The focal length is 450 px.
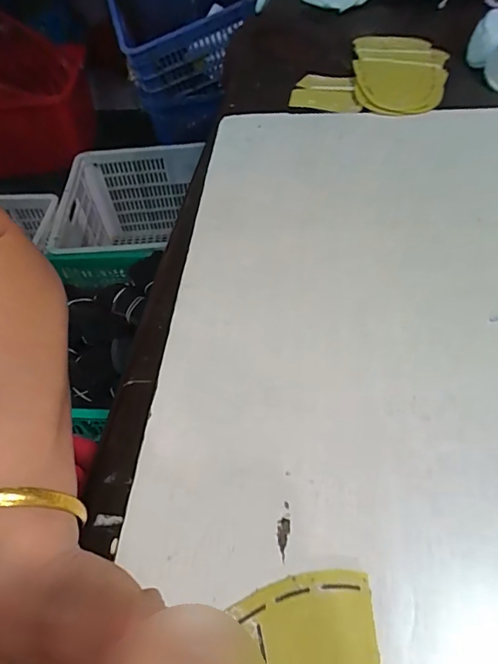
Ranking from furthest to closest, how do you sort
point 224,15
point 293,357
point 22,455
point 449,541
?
point 224,15, point 293,357, point 449,541, point 22,455

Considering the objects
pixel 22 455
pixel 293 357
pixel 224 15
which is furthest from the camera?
pixel 224 15

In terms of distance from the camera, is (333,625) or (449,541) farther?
(449,541)

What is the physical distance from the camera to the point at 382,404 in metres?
0.277

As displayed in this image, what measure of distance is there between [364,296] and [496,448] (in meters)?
0.133

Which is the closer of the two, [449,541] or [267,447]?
[449,541]

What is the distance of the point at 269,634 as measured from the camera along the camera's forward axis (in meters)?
0.207

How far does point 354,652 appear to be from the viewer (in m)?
0.200

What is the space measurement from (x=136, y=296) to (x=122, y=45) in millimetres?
1003

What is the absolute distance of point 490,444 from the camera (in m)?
0.260

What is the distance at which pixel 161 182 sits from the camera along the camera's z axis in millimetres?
1431

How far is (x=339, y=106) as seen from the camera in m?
0.523

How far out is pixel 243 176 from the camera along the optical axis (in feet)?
1.435

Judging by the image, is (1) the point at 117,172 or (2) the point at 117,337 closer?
(2) the point at 117,337

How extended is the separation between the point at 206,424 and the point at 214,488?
0.132 feet

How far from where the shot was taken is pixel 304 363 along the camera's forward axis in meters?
0.300

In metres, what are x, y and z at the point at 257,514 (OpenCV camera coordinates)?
(0.005, 0.098, 0.242)

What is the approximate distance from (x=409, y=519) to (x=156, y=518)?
0.439ft

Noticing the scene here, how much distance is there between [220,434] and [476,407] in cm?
15.6

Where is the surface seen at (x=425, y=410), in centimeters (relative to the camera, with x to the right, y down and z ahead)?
(10.7, 4.8, 27.3)

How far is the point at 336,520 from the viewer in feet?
0.778

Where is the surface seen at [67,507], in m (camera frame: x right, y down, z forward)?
(-0.078, 0.075, 0.194)

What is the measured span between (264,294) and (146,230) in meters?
1.305
